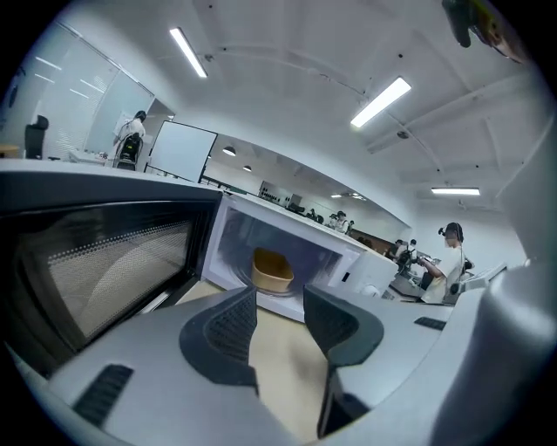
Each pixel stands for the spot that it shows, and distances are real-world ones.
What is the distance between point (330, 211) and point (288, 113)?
3.00 m

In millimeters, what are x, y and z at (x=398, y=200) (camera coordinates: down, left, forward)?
(-652, -3453, 2962)

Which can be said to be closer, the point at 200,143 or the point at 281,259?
the point at 281,259

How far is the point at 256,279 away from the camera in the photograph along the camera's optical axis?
0.31 m

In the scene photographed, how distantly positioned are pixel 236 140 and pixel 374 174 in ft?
11.78

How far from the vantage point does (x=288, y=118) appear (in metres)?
2.58

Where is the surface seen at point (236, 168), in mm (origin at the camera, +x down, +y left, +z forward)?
(-1708, 1300, 3811)

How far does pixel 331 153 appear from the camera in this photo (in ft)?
9.12

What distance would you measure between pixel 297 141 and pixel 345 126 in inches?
48.63

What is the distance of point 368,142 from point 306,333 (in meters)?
3.89

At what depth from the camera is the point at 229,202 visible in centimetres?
28.2

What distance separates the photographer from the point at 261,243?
1.821 feet

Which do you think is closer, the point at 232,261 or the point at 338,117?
the point at 232,261

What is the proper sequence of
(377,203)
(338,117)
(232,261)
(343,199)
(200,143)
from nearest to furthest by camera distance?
(232,261) → (200,143) → (338,117) → (377,203) → (343,199)

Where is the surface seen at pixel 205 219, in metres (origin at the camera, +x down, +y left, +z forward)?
(-0.007, 0.151, 0.251)

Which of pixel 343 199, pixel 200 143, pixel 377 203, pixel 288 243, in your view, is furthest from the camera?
pixel 343 199

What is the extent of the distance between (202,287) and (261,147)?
3.18 m

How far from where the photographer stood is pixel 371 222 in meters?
3.81

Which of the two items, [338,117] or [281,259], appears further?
[338,117]

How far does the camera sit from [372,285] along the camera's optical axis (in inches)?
8.94

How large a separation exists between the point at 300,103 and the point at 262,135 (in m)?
1.18

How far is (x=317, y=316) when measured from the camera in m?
0.08

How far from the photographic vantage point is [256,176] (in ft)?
12.71
